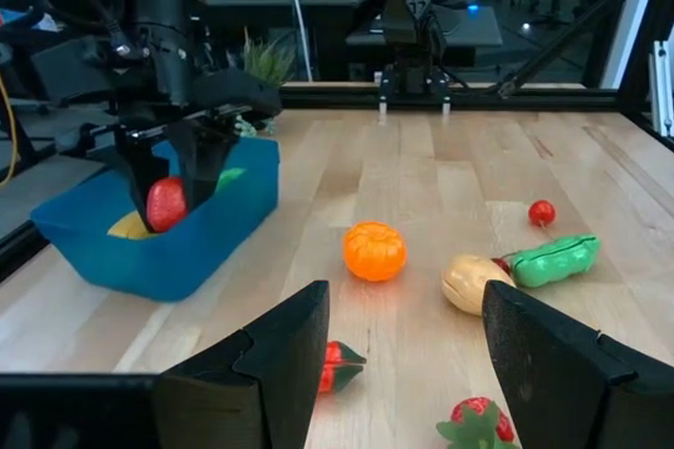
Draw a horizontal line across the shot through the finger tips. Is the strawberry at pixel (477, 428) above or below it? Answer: below
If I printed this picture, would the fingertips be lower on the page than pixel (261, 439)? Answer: no
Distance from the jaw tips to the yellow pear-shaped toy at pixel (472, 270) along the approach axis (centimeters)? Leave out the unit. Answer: 16.9
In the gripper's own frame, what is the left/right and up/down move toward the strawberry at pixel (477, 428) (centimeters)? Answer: 4.3 right; 11.0 down
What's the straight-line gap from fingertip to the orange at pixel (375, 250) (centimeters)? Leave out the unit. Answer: 20.6
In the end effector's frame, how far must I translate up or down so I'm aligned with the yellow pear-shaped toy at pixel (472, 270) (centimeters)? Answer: 7.3 down
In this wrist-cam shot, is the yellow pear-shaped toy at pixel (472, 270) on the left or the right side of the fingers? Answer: right
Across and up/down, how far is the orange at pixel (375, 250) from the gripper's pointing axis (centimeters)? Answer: 0.8 left; 6.8 down
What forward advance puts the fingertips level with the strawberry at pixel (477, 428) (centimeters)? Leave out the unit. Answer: 6.2
